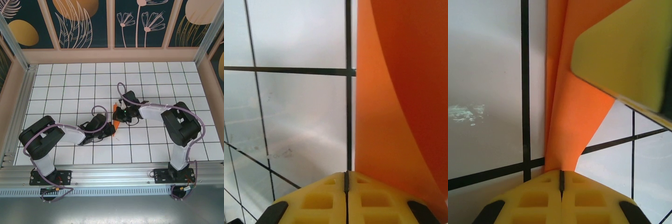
| lens-to-spot at <397, 68> distance | 2.6 in |
| lens-to-paper @ <417, 93> distance | 2.6 in |
| lens-to-spot at <430, 86> distance | 2.5 in |
| lens-to-spot at <436, 109> distance | 2.5 in |
| lens-to-spot at <428, 196> distance | 2.6 in |
| lens-to-spot at <440, 118> distance | 2.5 in |
